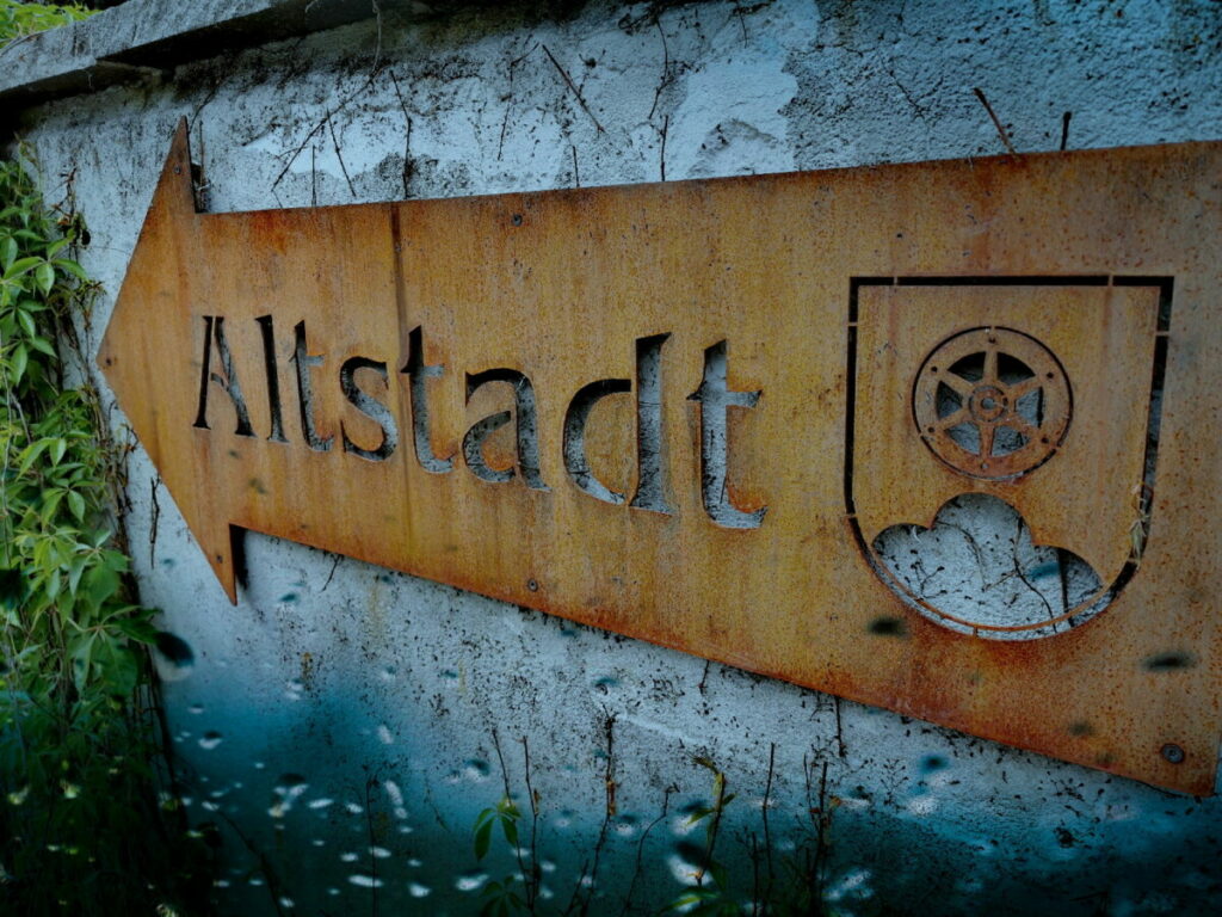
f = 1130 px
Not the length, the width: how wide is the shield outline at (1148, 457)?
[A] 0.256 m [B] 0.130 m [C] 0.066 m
[A]
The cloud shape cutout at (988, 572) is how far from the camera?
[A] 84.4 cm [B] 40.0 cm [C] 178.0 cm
[A]
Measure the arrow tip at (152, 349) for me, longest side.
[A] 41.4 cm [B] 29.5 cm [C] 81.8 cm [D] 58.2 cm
[D]
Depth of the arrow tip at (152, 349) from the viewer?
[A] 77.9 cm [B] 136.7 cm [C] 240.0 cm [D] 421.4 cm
[B]
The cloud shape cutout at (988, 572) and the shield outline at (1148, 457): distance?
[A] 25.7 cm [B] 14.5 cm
[B]
